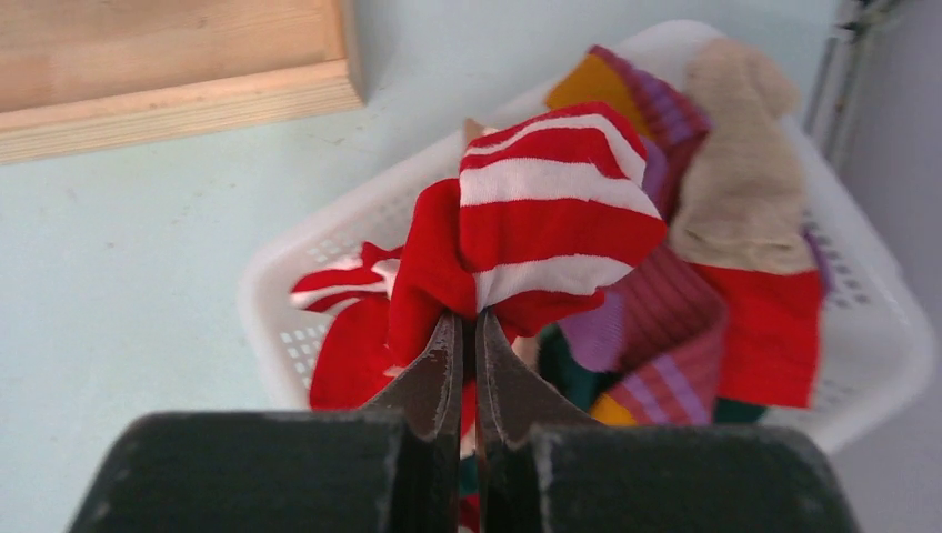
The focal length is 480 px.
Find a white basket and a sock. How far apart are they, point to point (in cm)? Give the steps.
White basket: at (878, 333), depth ≈ 28.1 cm
Sock: at (737, 238), depth ≈ 25.7 cm
Offset in the image plane ≈ 11.2 cm
Depth offset = 28.1 - 25.7 = 2.4 cm
Total distance = √(offset in the image plane² + depth offset²) = √(11.2² + 2.4²) = 11.5 cm
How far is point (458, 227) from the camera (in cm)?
13.6
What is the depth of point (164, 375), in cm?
38.5
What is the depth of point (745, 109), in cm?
26.9
